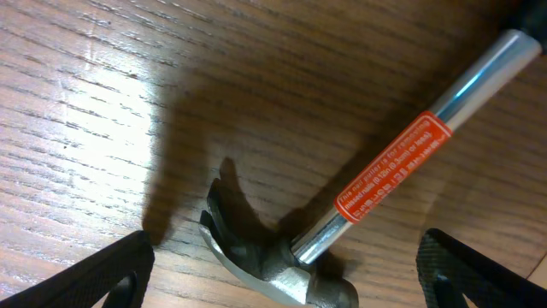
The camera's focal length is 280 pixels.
[request] How far away from the viewer does the surface at (179, 275) sit in meters?
[reply] 0.108 meters.
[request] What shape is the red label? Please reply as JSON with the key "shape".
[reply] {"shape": "rectangular"}
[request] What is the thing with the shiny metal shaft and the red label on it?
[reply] It is a claw hammer.
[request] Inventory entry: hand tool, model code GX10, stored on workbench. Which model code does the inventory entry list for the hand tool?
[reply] The inventory entry lists the model code GX10.
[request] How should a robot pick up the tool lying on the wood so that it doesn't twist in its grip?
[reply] Grip it firmly around the shaft close to the heavy head, so that the weight is balanced and it doesn't swing.
[request] Quick one: depth of the hammer at (385, 185) in meters?
[reply] 0.075 meters.
